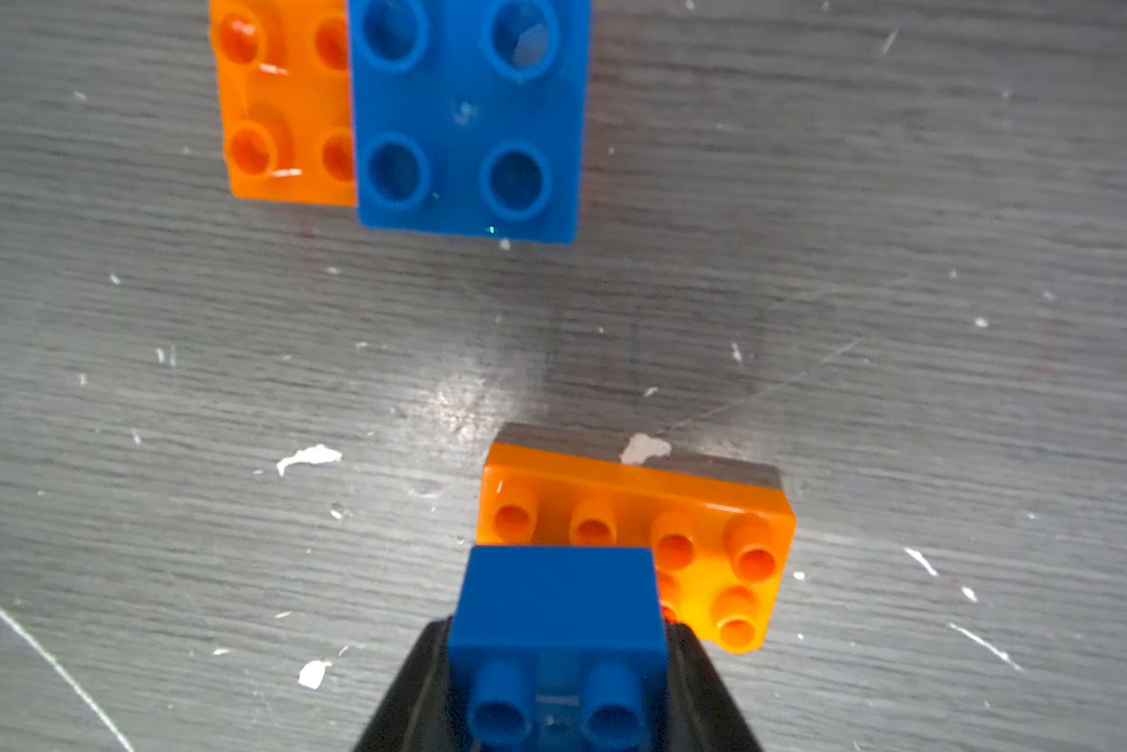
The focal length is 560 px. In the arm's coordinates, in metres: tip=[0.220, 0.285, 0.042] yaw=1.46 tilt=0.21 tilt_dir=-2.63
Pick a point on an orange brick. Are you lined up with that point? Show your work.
Orange brick: pixel (717, 529)
Spot straight below the gripper: (583, 648)
Error right in the image ≈ 0.024 m
Error up in the image ≈ 0.009 m
Image right, in the arm's axes = (cos(yaw), sin(yaw)) = (cos(1.46), sin(1.46)) = (0.111, 0.994)
Image up, in the arm's axes = (-sin(yaw), cos(yaw)) = (-0.994, 0.111)
Move = error right * image right + error up * image up = 0.024 * (0.111, 0.994) + 0.009 * (-0.994, 0.111) = (-0.006, 0.025) m
New position = tip + move = (0.220, 0.285) + (-0.006, 0.025) = (0.214, 0.310) m
Distance to move = sqrt((-0.006)^2 + 0.025^2) = 0.026 m
Lined up (within 0.02 m)? 0.026 >= 0.02, so no
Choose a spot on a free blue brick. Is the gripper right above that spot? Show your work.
Free blue brick: pixel (468, 42)
Spot straight below the gripper: (583, 648)
Error right in the image ≈ -0.015 m
Error up in the image ≈ 0.088 m
Image right, in the arm's axes = (cos(yaw), sin(yaw)) = (cos(1.46), sin(1.46)) = (0.111, 0.994)
Image up, in the arm's axes = (-sin(yaw), cos(yaw)) = (-0.994, 0.111)
Move = error right * image right + error up * image up = -0.015 * (0.111, 0.994) + 0.088 * (-0.994, 0.111) = (-0.089, -0.005) m
New position = tip + move = (0.220, 0.285) + (-0.089, -0.005) = (0.131, 0.280) m
Distance to move = sqrt((-0.089)^2 + (-0.005)^2) = 0.089 m
Lined up (within 0.02 m)? 0.089 >= 0.02, so no
